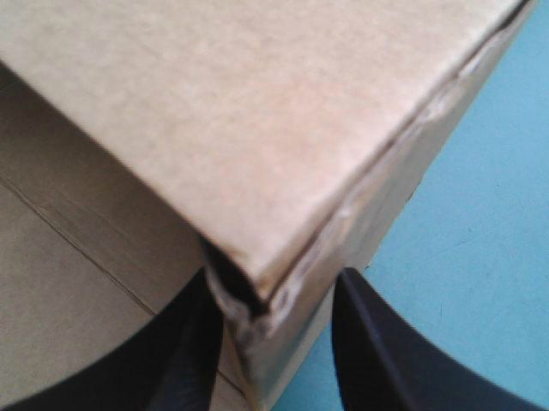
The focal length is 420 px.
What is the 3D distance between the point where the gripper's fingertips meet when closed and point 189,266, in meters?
0.134

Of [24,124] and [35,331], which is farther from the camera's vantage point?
[24,124]

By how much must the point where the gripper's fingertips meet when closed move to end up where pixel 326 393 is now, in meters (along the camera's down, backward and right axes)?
(0.073, -0.094, 0.026)

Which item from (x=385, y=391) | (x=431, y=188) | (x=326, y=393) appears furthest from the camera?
(x=431, y=188)

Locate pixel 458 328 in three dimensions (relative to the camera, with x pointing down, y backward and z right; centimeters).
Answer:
(7.7, -23.2, 10.0)

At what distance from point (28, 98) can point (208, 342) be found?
275 mm

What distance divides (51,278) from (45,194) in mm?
55

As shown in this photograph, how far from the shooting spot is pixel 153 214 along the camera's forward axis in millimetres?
261

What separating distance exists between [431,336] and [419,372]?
177mm

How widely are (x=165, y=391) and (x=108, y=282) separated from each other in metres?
0.195

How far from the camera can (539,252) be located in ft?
0.828

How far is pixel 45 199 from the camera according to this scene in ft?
0.868

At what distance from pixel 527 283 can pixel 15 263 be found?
11.55 inches

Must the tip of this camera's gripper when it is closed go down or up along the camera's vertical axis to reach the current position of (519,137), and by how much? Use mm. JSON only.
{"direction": "up", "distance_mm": 65}

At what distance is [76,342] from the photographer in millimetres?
226

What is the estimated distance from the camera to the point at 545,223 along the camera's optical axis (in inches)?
10.27

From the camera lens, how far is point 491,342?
0.749 feet

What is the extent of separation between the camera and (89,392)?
0.204 ft

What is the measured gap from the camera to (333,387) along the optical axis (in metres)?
0.218

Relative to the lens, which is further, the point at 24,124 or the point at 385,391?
the point at 24,124

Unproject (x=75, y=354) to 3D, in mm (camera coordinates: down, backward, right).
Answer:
(88, -223, -103)

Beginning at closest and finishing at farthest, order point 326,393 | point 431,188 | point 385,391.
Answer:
point 385,391 < point 326,393 < point 431,188

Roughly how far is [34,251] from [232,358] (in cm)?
13.1

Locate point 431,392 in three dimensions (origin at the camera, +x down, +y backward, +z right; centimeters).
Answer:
(3.1, -6.4, 2.4)

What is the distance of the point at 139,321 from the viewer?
23.1 cm

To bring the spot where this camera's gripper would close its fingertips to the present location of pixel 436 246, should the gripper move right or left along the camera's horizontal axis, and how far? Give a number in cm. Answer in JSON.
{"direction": "right", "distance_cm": 9.6}

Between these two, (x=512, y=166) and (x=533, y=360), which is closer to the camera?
(x=533, y=360)
